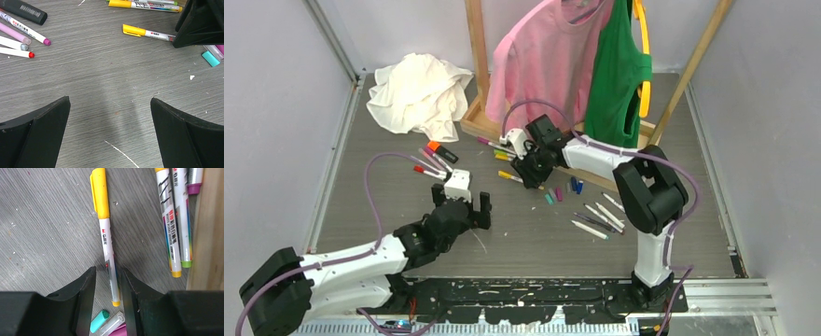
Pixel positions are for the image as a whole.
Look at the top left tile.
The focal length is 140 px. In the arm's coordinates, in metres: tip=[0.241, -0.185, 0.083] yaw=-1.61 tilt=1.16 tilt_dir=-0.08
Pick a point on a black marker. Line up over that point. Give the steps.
Black marker: at (24, 10)
Spot straight below the gripper: (105, 107)
Error right in the image ≈ -0.138 m
Error up in the image ≈ 0.152 m
Image right, in the arm's axes = (cos(yaw), sin(yaw)) = (cos(-1.61), sin(-1.61)) = (-0.039, -0.999)
Image up, in the arm's axes = (-sin(yaw), cos(yaw)) = (0.999, -0.039)
Move = error right · image right + error up · image up = -0.138 · (-0.039, -0.999) + 0.152 · (0.999, -0.039) = (0.157, 0.132) m
Goal = tip + move = (0.241, -0.185) + (0.157, 0.132) = (0.398, -0.053) m
Distance to move = √(0.157² + 0.132²) = 0.205 m
Lined up before the move (within 0.02 m)? 0.205 ≥ 0.02, so no
